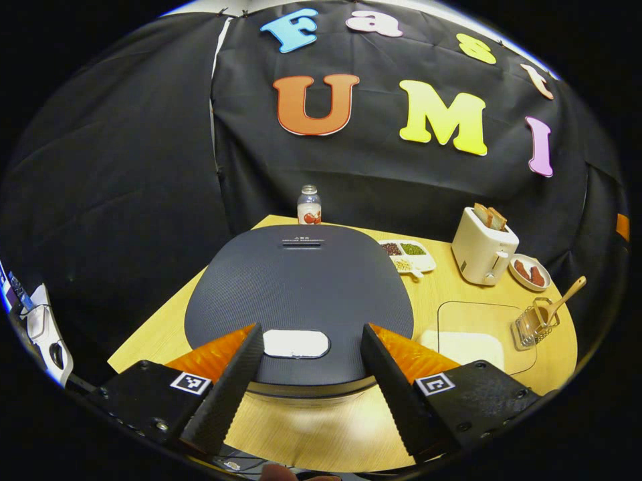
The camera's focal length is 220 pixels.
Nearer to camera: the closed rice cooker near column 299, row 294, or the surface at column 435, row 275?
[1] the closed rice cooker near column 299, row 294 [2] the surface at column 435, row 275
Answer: [1] the closed rice cooker near column 299, row 294
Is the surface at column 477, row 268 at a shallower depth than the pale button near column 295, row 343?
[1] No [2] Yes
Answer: [1] No
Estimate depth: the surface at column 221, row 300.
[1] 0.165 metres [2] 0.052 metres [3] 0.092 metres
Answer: [1] 0.165 metres
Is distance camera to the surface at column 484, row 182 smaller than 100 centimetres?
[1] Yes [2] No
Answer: [1] Yes
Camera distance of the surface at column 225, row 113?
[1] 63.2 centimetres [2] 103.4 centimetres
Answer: [1] 63.2 centimetres
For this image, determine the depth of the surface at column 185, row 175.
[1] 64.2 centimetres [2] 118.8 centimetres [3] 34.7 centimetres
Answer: [1] 64.2 centimetres
